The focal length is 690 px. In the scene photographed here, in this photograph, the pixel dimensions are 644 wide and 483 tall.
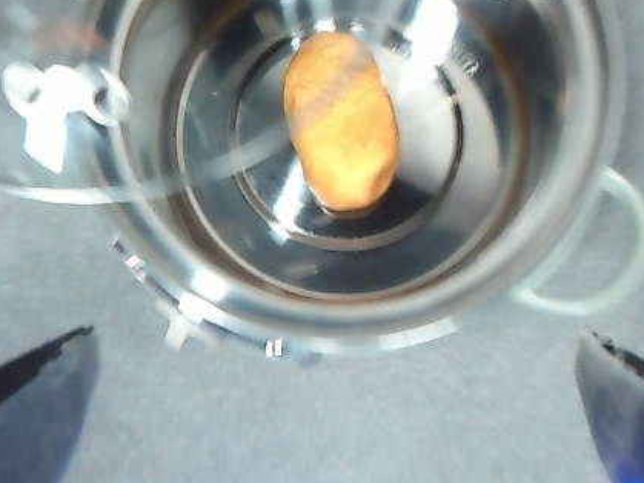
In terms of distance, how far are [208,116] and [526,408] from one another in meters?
0.252

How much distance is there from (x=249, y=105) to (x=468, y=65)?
0.421 ft

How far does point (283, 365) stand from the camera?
0.419 metres

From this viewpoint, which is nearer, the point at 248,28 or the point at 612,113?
the point at 612,113

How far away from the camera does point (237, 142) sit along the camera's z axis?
0.396 meters

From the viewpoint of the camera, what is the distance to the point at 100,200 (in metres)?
0.291

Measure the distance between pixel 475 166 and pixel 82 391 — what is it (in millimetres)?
308

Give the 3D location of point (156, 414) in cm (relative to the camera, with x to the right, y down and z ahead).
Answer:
(-9.7, 10.1, 41.8)

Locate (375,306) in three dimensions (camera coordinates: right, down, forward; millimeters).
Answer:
(23, 28, 296)

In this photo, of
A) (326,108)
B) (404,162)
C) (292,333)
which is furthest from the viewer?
(404,162)

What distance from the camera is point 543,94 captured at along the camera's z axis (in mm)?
339

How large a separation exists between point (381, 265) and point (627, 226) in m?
0.163

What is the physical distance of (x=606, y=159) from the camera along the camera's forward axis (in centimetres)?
29.4

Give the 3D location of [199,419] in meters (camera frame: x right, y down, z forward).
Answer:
(-0.072, 0.104, 0.417)

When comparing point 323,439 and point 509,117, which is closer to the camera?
point 509,117

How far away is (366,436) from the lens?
41.2 centimetres

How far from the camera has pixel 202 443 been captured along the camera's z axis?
41.5cm

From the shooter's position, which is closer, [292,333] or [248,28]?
[292,333]

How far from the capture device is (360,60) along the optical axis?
334mm

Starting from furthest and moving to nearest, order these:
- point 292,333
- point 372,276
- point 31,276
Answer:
1. point 31,276
2. point 372,276
3. point 292,333

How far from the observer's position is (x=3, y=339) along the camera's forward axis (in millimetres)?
426

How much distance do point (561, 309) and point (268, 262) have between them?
0.182 meters

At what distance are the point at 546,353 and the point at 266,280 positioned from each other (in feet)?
0.583
